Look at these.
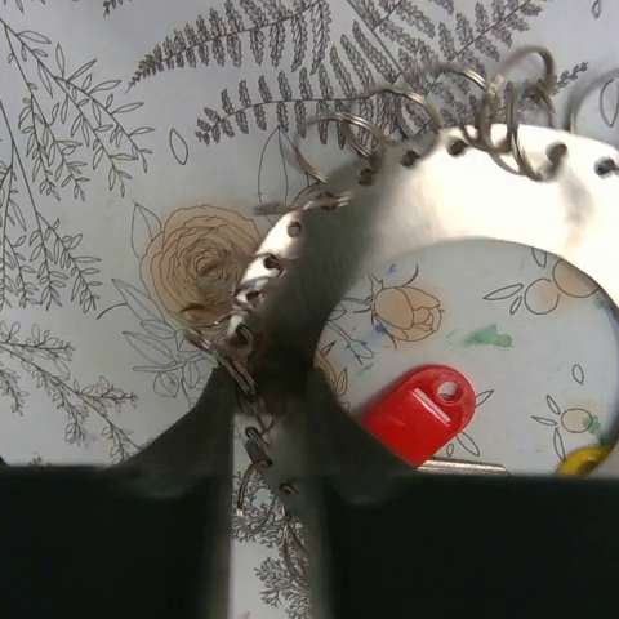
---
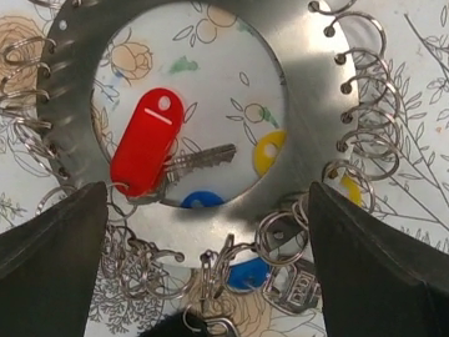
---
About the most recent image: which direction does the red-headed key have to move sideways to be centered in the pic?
Right.
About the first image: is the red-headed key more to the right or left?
Right.
